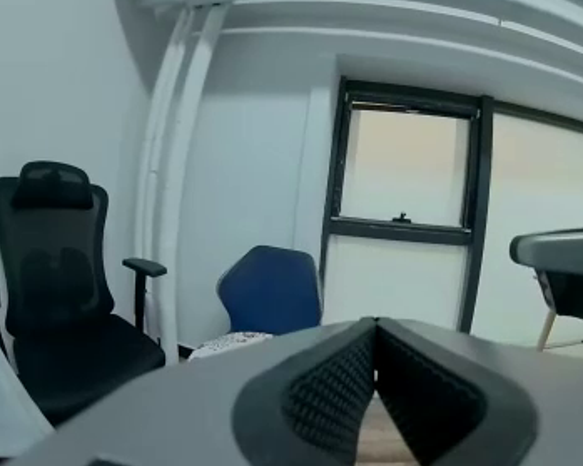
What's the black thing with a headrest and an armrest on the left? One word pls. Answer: Chair
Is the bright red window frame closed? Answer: The window frame is dark grey or black, not red.
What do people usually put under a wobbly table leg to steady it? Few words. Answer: A folded piece of paper
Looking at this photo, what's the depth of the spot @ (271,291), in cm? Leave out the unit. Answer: 106.8
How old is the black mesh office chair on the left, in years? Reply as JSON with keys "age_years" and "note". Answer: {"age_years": null, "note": "can't tell the chair's age from a photo"}
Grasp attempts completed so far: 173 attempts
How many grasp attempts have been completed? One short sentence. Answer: 173 grasp attempts have been completed so far.
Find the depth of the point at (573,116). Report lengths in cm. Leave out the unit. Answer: 88.1
